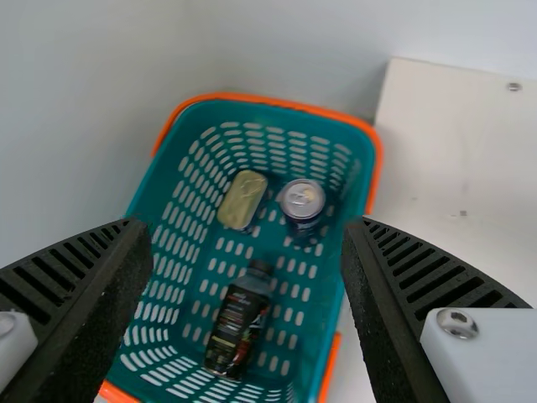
Prompt: Give an estimate of the distance between the bottle at (241, 319) and the basket at (178, 243).
Response: 14 cm

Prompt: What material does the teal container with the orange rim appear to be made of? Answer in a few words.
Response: Plastic

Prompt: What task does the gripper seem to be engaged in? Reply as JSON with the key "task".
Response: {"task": "picking items from or placing items into a basket"}

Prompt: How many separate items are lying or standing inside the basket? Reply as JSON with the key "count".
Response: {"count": 3}

